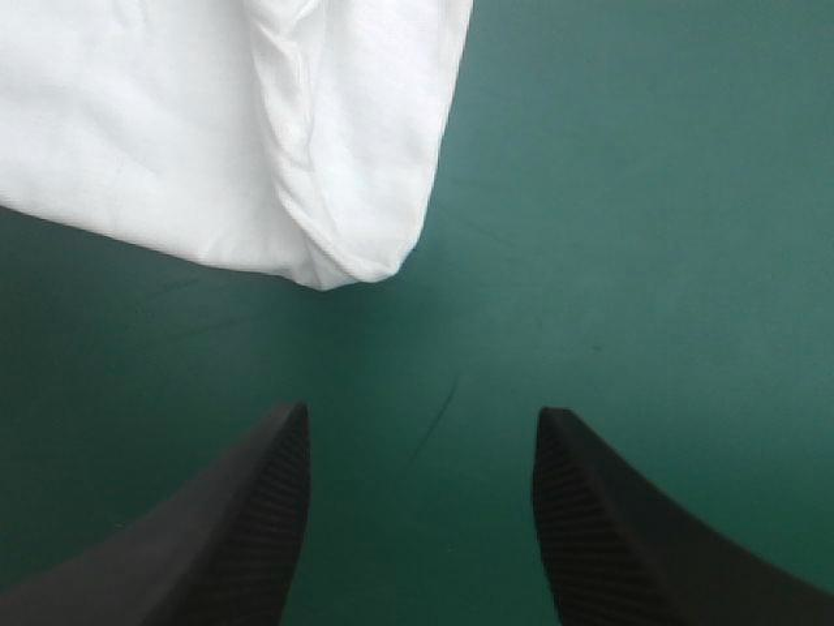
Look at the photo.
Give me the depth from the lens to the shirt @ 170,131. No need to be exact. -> 9 inches.
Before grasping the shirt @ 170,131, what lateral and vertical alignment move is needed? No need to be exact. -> Go 3 inches to the left and 2 inches up.
